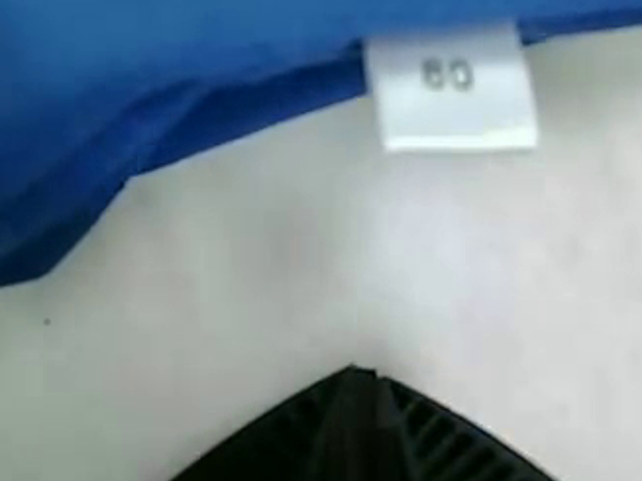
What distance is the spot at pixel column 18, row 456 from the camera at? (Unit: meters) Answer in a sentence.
In camera coordinates, the spot at pixel column 18, row 456 has a depth of 0.140 meters.

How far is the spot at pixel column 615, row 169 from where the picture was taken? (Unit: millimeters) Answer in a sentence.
The distance from the camera to the spot at pixel column 615, row 169 is 112 millimeters.

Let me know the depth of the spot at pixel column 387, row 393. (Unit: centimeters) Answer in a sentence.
The spot at pixel column 387, row 393 appears at a camera distance of 11.9 centimeters.

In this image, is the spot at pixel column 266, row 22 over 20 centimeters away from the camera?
No

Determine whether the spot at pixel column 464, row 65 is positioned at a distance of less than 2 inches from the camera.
No

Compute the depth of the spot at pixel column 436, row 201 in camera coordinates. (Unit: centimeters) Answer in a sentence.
Relative to the camera, the spot at pixel column 436, row 201 sits at a depth of 11.8 centimeters.

